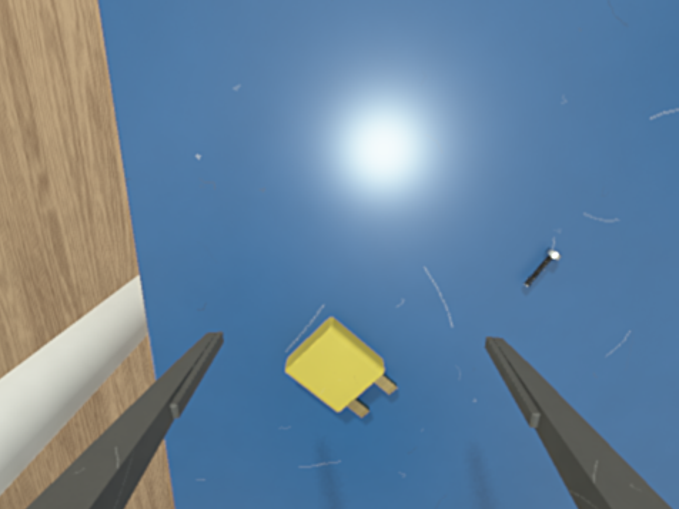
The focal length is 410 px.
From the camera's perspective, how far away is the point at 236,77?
185 millimetres

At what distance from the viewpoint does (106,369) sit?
0.561m

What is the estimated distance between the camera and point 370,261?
0.211 meters

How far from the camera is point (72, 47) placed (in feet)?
2.422

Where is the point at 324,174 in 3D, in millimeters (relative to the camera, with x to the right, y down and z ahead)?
(-7, -38, 197)

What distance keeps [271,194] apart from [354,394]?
0.374 ft

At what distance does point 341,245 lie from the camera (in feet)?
0.684

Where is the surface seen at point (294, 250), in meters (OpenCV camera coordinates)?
(-0.023, -0.002, 0.209)

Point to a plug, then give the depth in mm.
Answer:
[338, 367], 213 mm

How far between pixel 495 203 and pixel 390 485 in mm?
189

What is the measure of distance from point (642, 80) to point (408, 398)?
0.636 ft

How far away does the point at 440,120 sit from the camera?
0.621ft

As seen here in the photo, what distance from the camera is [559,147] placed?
19.2 cm

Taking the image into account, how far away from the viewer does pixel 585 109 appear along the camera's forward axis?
18.7 cm

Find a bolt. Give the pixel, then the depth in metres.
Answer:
(542, 265), 0.205 metres
